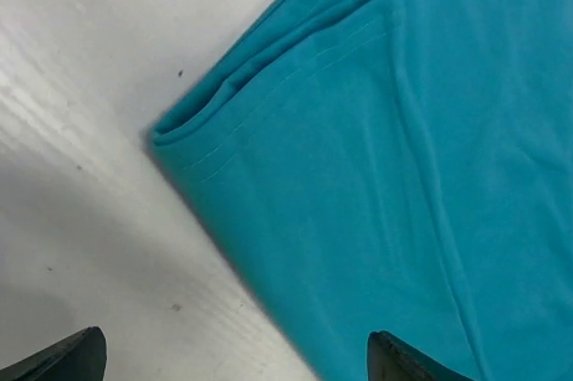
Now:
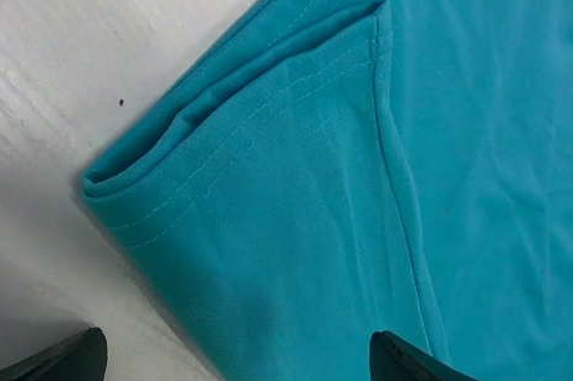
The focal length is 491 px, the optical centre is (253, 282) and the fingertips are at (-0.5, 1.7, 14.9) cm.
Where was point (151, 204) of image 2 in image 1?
[203, 151]
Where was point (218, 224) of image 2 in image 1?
[257, 170]
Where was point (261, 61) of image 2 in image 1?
[291, 36]
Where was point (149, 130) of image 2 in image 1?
[202, 93]
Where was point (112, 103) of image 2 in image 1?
[173, 74]
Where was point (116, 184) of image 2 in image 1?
[176, 135]
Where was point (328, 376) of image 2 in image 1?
[358, 317]
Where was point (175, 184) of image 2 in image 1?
[222, 136]
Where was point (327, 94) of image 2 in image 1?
[348, 63]
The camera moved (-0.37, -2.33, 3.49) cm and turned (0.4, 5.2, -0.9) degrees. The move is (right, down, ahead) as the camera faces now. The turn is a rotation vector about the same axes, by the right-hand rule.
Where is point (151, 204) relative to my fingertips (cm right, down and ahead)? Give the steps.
Match in image 1: (203, 151)
Lens distortion: small
With the camera's turn undone = (203, 151) rotated by (-0.4, -5.2, 0.9) degrees = (160, 152)
Disparity in y = 152 - 204 = -52 px
Pixels from centre = 152 - 282 = -130 px
Depth = (focal length × move down - pixels from centre × move ahead) / disparity = (491 × (-2.33) - (-130) × 3.49) / (-52) = (-1144.03 - (-453.7)) / (-52) = -690.33 / (-52) = 13.3 cm
Right of the camera = (x - centre x) × depth / focal length = (151 - 253) × 13.3 / 491 = -2.8 cm
Down from the camera = (y - centre y) × depth / focal length = (204 - 282) × 13.3 / 491 = -2.1 cm
Offset = (right, down, depth) - fingertips = (-2.8, -2.1, 13.3) - (-0.5, 1.7, 14.9) = (-2.3, -3.8, -1.6) cm
Between the fingers? no
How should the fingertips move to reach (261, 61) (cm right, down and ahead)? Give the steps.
Match in image 1: (291, 36)
Lens distortion: small
With the camera's turn undone = (291, 36) rotated by (-0.4, -5.2, 0.9) degrees = (250, 41)
Disparity in y = 41 - 61 = -20 px
Pixels from centre = 41 - 282 = -241 px
Depth = (focal length × move down - pixels from centre × move ahead) / disparity = (491 × (-2.33) - (-241) × 3.49) / (-20) = (-1144.03 - (-841.09)) / (-20) = -302.94 / (-20) = 15.1 cm
Right of the camera = (x - centre x) × depth / focal length = (261 - 253) × 15.1 / 491 = 0.2 cm
Down from the camera = (y - centre y) × depth / focal length = (61 - 282) × 15.1 / 491 = -6.8 cm
Offset = (right, down, depth) - fingertips = (0.2, -6.8, 15.1) - (-0.5, 1.7, 14.9) = (0.7, -8.5, 0.2) cm
Between the fingers? no
